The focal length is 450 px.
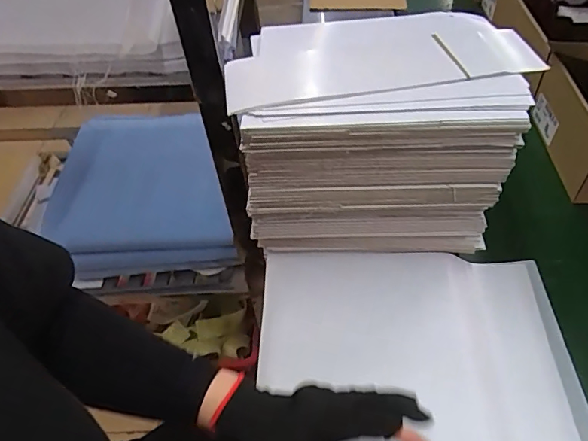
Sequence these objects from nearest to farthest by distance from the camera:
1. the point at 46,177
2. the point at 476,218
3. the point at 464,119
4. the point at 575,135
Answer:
the point at 464,119 → the point at 476,218 → the point at 575,135 → the point at 46,177

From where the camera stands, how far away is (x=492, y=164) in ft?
1.595

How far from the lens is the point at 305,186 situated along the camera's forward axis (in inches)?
20.92

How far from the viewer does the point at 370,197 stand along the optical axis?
0.534m

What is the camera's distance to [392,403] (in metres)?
0.403

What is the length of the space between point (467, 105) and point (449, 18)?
0.193 meters

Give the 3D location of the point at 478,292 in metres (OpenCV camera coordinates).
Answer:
(0.271, 0.105, 0.629)

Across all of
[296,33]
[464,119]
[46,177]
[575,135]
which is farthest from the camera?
[46,177]

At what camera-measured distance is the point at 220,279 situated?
90.7 centimetres

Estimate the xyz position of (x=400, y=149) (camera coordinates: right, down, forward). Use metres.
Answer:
(0.116, -0.076, 0.478)

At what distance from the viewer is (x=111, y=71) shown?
2.009 feet

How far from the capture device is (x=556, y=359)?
21.58 inches

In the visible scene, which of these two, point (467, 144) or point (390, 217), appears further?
point (390, 217)

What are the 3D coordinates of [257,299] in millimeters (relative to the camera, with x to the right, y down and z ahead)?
(-68, 154, 874)

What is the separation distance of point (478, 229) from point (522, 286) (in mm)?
124

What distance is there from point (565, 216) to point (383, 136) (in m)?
0.432

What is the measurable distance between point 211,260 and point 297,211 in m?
0.376

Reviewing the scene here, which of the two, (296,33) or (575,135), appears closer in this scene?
(296,33)

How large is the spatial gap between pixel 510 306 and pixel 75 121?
1021 millimetres

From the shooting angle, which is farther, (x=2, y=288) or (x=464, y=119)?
(x=464, y=119)

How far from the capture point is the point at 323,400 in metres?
0.401

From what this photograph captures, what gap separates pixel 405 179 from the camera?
509mm

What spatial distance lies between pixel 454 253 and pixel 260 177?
0.987 ft
